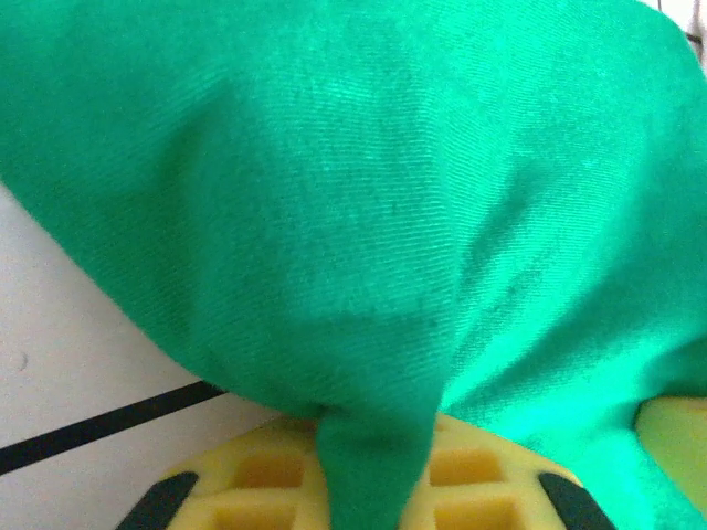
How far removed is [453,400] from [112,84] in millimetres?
89

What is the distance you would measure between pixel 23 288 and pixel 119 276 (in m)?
0.01

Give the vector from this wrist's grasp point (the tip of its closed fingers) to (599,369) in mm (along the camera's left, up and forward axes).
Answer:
(-63, 8, 19)

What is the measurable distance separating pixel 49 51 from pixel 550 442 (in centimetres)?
13.6

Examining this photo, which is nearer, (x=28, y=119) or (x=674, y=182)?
(x=28, y=119)

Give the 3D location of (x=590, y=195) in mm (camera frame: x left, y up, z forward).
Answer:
(-63, 19, 115)

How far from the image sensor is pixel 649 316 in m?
0.12

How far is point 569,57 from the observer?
116 millimetres

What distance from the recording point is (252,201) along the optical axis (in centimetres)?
6.1

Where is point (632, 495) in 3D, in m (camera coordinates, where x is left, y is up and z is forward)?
(-0.084, -0.068, 0.130)

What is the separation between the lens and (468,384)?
3.89 inches

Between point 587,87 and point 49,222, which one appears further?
point 587,87

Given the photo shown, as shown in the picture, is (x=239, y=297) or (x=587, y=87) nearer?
(x=239, y=297)

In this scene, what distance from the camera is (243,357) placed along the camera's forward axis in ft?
0.20

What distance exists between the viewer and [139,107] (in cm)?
6.4

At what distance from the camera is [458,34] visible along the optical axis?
0.10 metres

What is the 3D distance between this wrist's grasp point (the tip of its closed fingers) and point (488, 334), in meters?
0.04

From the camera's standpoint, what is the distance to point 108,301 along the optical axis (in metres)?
0.07

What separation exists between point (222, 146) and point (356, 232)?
0.02 m

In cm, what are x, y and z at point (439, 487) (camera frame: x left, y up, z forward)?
(-1.2, -3.1, 6.1)

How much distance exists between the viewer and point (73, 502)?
0.07m

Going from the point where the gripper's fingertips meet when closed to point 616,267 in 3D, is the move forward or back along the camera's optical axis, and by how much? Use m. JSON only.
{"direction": "forward", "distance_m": 0.030}

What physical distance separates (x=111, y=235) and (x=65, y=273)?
11mm

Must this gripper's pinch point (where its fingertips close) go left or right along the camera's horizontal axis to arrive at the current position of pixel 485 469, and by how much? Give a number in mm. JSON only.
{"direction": "right", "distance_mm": 19}

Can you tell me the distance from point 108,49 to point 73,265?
0.03 m
